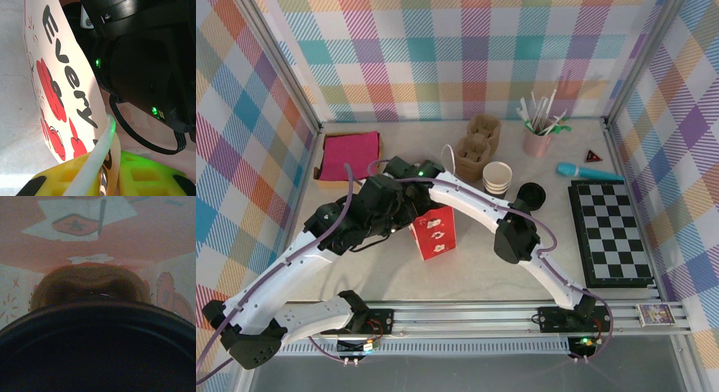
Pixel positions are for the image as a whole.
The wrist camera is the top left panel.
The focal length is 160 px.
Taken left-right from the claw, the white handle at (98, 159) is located 0.2 in left.
